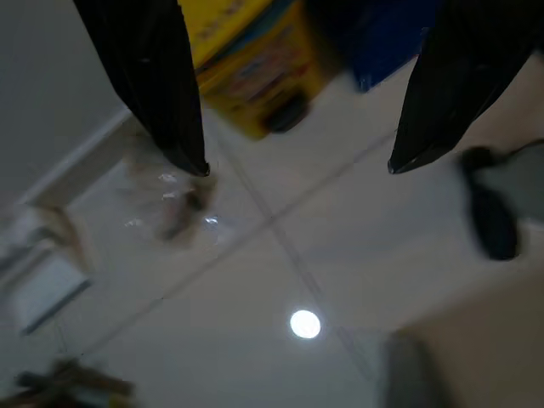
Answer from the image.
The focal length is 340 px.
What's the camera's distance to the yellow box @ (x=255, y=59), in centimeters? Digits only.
45.2
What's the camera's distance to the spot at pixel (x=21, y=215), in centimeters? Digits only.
86.5
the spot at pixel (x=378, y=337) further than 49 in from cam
no
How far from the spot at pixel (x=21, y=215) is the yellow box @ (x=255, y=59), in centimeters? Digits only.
78.2
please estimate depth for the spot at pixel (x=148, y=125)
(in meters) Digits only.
0.081
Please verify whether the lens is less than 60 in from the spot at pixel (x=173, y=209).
yes
